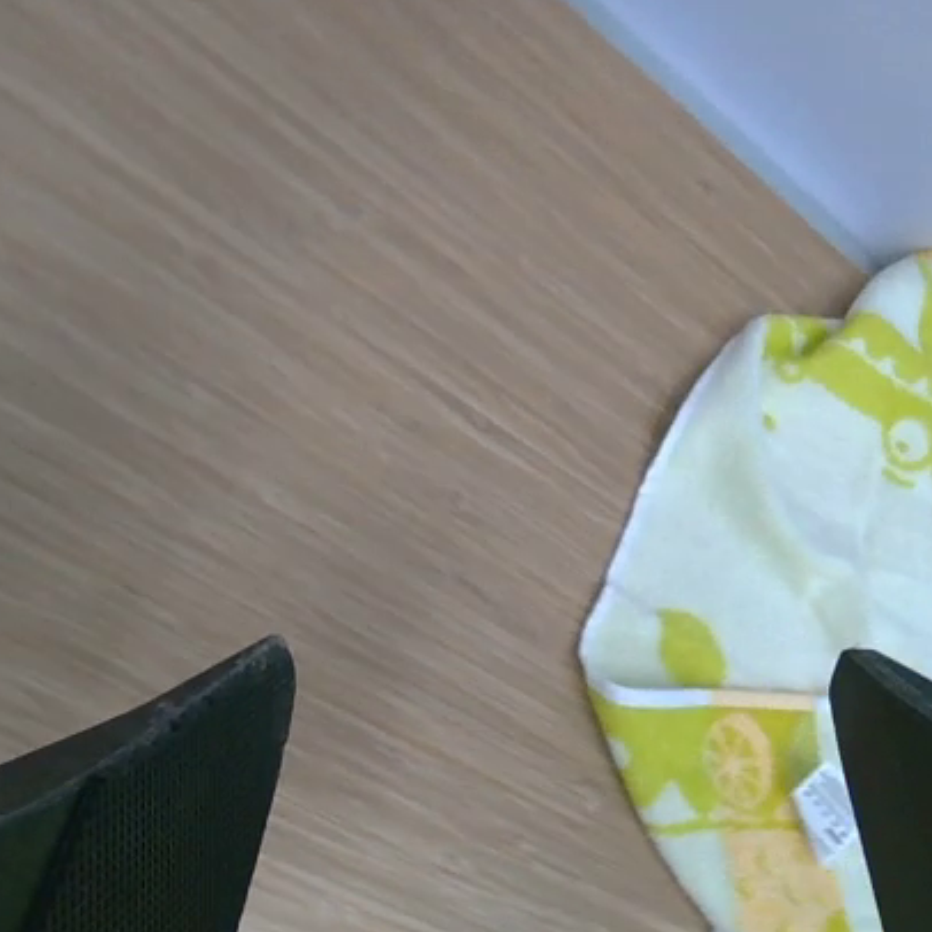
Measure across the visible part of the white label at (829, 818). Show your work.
Physical span ~ 3.4 cm
Edges: (813, 775), (842, 853)
Span in pixels = sqrt((842 - 813)**2 + (853 - 775)**2) = 83 px
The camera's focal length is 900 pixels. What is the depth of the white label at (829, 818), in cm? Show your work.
Distance = focal length * physical span / span in pixels = 900 * 3.4 / 83 = 36.9 cm
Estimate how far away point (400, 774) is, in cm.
30.2
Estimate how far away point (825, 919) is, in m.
0.351
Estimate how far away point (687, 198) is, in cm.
42.5
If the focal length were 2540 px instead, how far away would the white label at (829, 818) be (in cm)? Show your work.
Distance = focal length * physical span / span in pixels = 2540 * 3.4 / 83 = 104.0 cm
